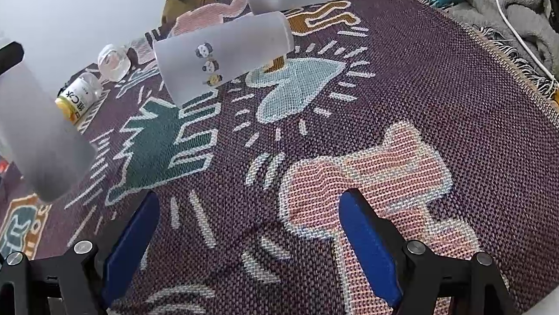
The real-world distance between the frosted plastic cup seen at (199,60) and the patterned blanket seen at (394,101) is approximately 194 millimeters.
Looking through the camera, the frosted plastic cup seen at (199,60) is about 274 millimeters away.
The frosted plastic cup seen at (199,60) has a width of 64 millimeters.
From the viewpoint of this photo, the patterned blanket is 194 millimeters away.
